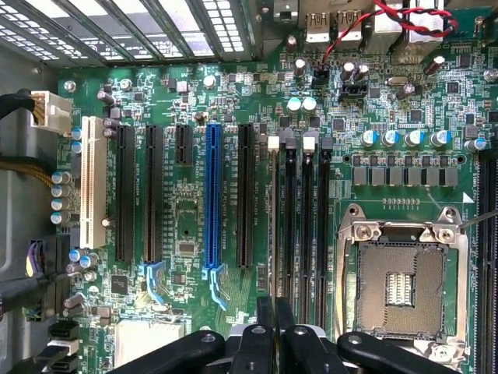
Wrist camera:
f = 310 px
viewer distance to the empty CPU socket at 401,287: 0.186 metres
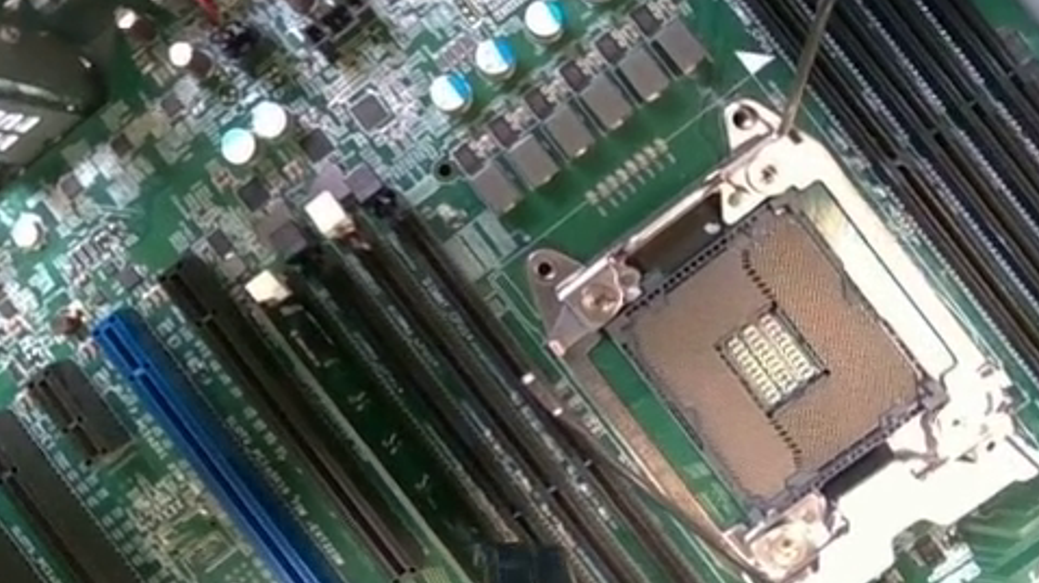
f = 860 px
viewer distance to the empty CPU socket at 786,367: 0.196 metres
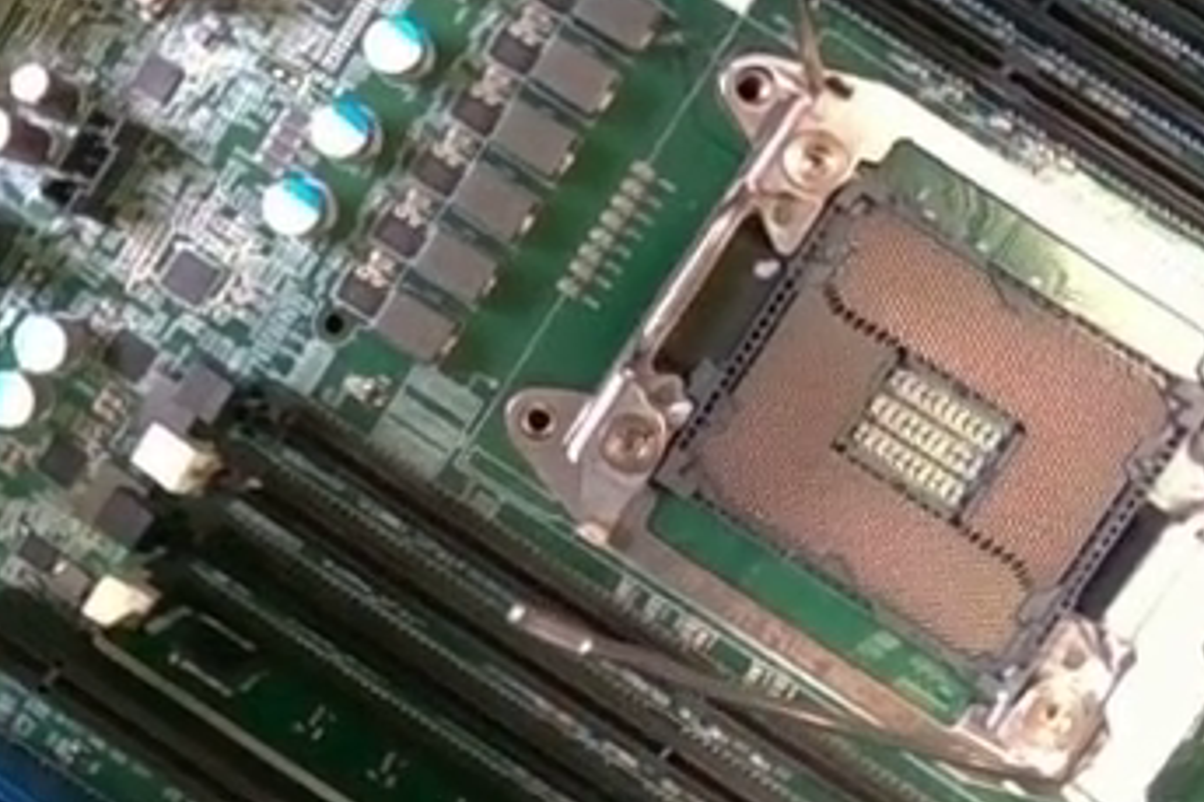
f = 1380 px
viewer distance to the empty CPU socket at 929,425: 0.195 metres
